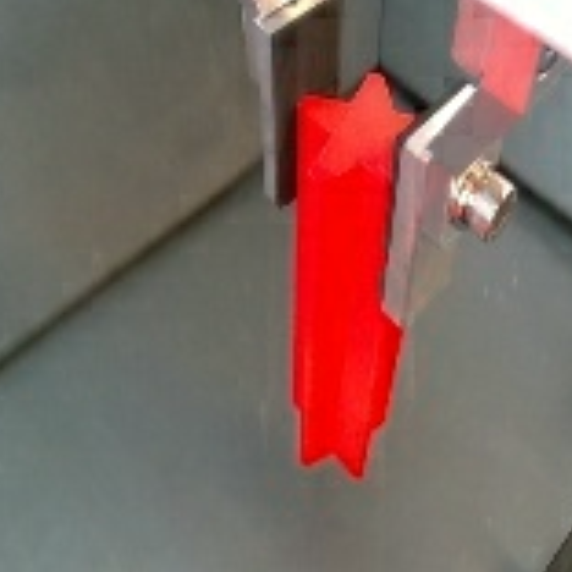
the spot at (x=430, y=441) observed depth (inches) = 9.6
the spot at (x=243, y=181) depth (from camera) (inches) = 12.7
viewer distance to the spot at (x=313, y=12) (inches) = 5.5
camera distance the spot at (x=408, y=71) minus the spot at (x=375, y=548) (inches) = 5.2
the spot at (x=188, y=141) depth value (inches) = 11.8
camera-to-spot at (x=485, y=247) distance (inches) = 11.8
